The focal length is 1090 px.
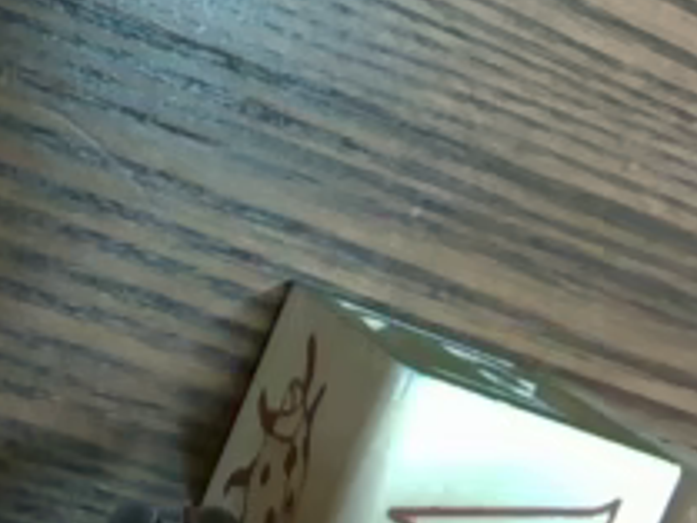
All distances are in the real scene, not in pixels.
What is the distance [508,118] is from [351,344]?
0.121 feet

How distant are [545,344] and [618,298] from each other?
0.010m

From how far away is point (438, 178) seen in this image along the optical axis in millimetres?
120

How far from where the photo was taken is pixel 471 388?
9.4 cm

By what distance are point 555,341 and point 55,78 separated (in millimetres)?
64

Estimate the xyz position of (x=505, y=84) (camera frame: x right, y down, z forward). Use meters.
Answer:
(0.017, -0.019, 0.121)

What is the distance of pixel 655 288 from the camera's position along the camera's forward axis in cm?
13.4

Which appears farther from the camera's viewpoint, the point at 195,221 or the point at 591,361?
the point at 591,361

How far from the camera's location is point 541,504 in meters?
0.096

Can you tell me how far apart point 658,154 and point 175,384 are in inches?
2.40

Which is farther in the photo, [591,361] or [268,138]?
[591,361]

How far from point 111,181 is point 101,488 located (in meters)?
0.033

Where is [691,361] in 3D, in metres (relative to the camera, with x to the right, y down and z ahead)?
(0.040, 0.011, 0.138)

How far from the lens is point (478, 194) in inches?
4.82

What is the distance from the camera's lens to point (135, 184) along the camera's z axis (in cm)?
10.8

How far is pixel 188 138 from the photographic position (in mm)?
109

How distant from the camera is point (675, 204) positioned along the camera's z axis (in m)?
0.132

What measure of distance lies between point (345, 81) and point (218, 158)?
16mm

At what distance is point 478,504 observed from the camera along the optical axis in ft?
0.310

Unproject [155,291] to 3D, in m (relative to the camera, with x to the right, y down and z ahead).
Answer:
(-0.020, 0.003, 0.111)

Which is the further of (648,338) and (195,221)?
(648,338)
